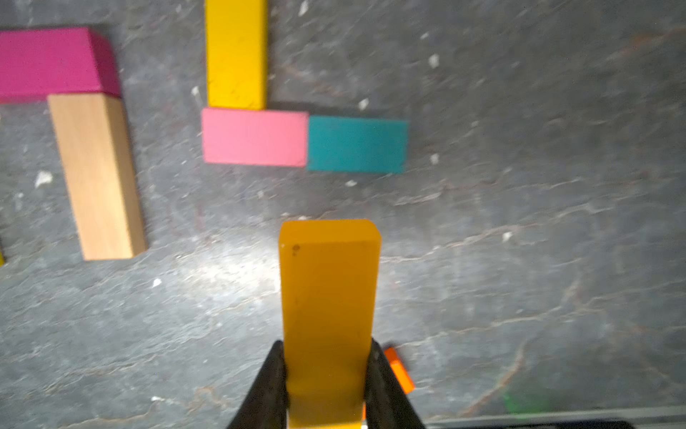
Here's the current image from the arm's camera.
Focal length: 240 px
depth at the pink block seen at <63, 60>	0.129 m
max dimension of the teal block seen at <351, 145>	0.061 m
